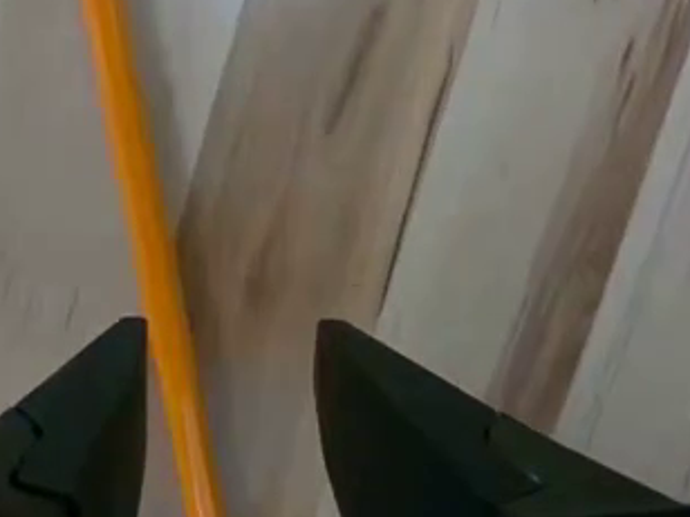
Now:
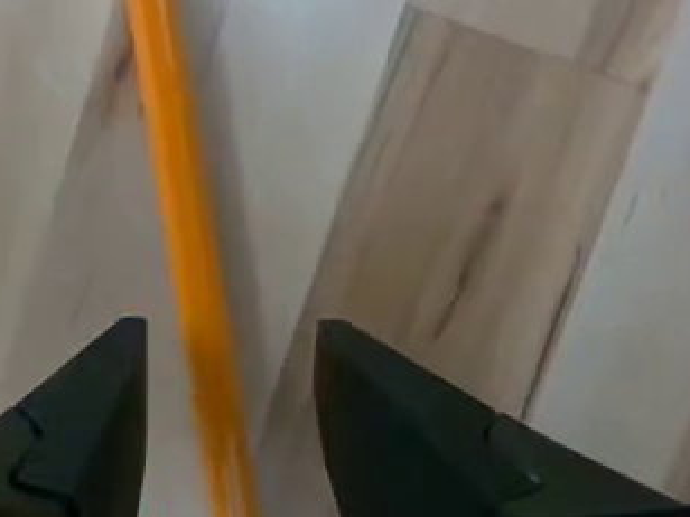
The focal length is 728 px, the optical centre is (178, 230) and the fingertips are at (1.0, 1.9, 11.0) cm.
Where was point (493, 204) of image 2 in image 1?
[376, 12]
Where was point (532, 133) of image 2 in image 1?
out of view
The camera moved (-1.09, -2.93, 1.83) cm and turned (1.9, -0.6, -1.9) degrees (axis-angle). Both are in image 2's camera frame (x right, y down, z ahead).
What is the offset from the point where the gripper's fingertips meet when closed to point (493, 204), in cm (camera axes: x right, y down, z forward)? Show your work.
Same point in image 1: (376, 12)
Lens distortion: small
Without the rotation = (376, 12) rotated by (-1.9, 0.6, 1.9) degrees = (389, 44)
Shift in y = 44 - 204 = -160 px
Pixels from centre = 44 - 230 = -186 px
Depth = (focal length * move down - pixels from centre * move ahead) / shift = (728 * (-2.93) - (-186) * 1.83) / (-160) = (-2133.04 - (-340.38)) / (-160) = -1792.66 / (-160) = 11.2 cm
Right of the camera = (x - centre x) * depth / focal length = (493 - 178) * 11.2 / 728 = 4.8 cm
Down from the camera = (y - centre y) * depth / focal length = (204 - 230) * 11.2 / 728 = -0.4 cm
Offset = (right, down, depth) - fingertips = (4.8, -0.4, 11.2) - (1.0, 1.9, 11.0) = (3.8, -2.3, 0.2) cm
Between the fingers? no
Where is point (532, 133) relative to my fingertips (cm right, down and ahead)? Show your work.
Same point in image 1: out of view, so can't triangulate
Estimated depth ~ 11.0 cm
Right of the camera = (x - centre x) * depth / focal length = (532 - 178) * 11.0 / 728 = 5.3 cm
Down from the camera = (y - centre y) * depth / focal length = (133 - 230) * 11.0 / 728 = -1.5 cm
Offset = (right, down, depth) - fingertips = (5.3, -1.5, 11.0) - (1.0, 1.9, 11.0) = (4.3, -3.4, 0.0) cm
Between the fingers? no
